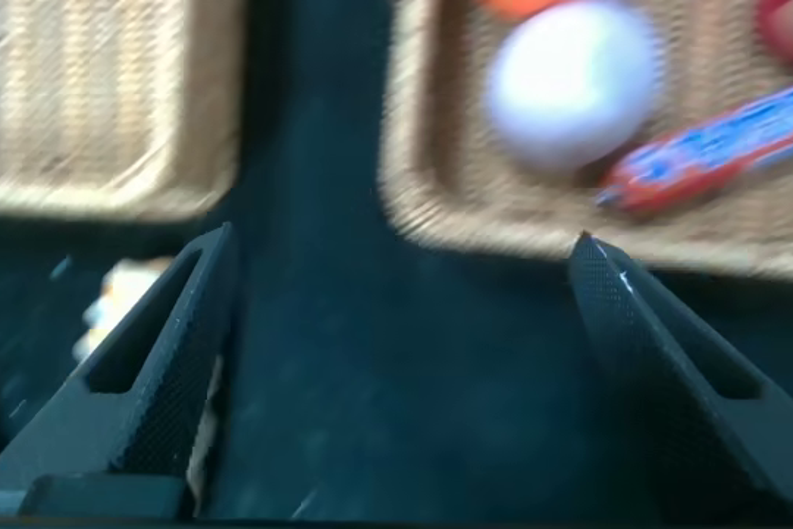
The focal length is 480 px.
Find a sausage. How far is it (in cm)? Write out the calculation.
Pixel: (689, 163)
Opposite edges: (713, 119), (736, 176)
Apparent size = sqrt((736 - 713)^2 + (176 - 119)^2) = 61 px
Actual size: about 2.5 cm
Distance = focal length * actual size / apparent size = 480 * 2.5 / 61 = 19.7 cm
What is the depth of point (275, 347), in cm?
24.4
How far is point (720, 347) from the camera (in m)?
0.088
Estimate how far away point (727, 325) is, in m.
0.228
